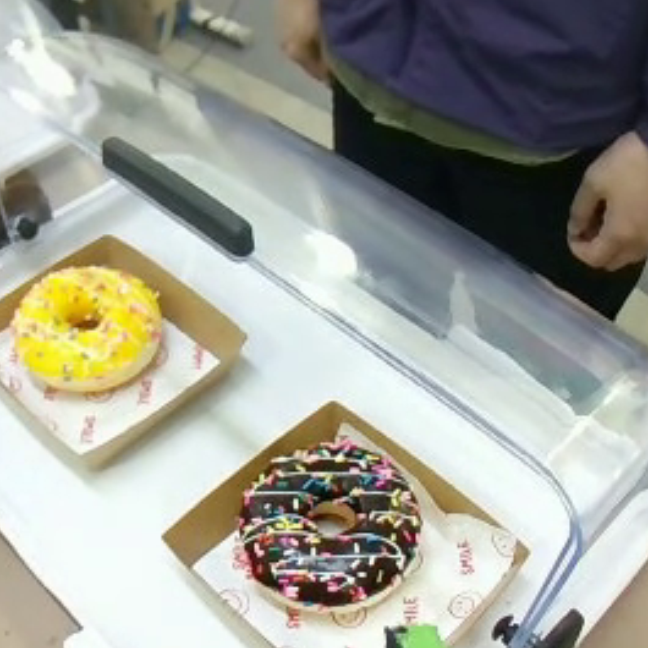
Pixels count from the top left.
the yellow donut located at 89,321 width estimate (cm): 9
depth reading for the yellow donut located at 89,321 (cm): 56
